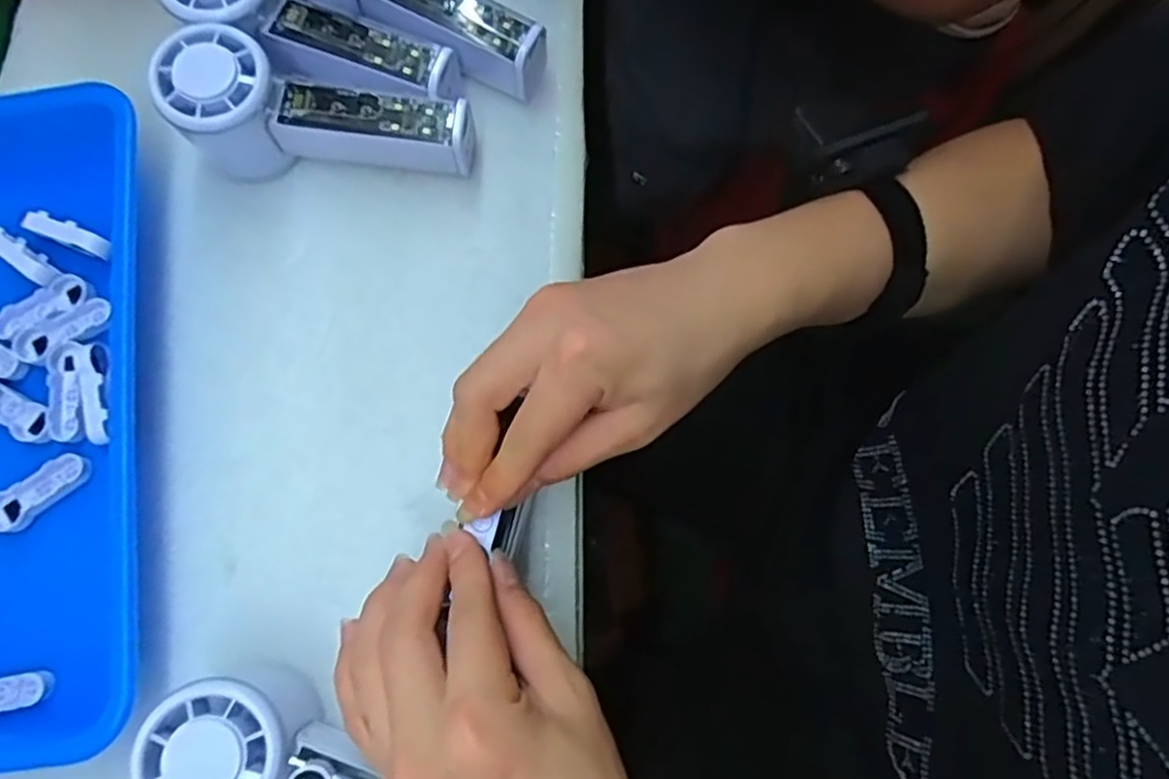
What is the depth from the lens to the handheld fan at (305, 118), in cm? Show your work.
Opposite edges: (148, 74), (470, 173)
Actual span parallel to the image plane ≈ 17.8 cm
Apparent span = √((470 - 148)² + (173 - 74)²) = 337 px
Focal length ≈ 700 px
Depth = focal length × actual span / apparent span = 700 × 17.8 / 337 = 37.0 cm
